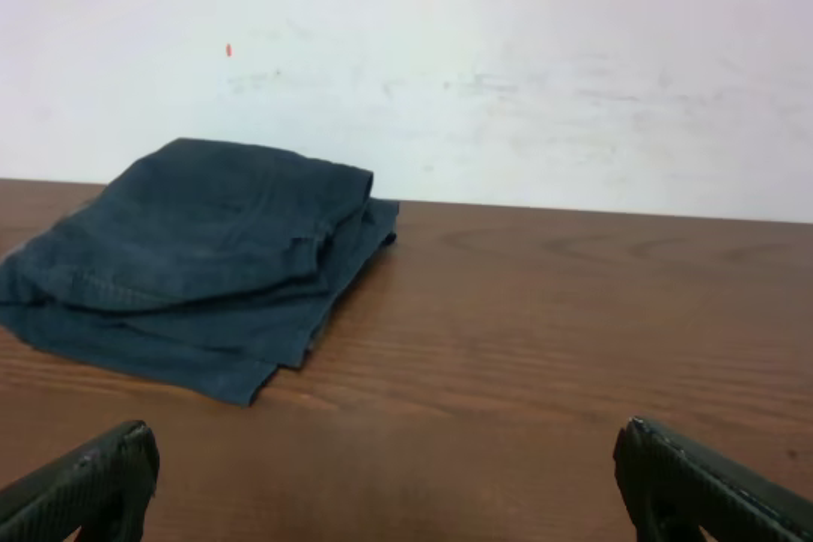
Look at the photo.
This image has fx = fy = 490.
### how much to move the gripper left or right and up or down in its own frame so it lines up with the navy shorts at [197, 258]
14.7 cm left, 8.4 cm down

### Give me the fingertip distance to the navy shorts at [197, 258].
approx. 32.1 cm

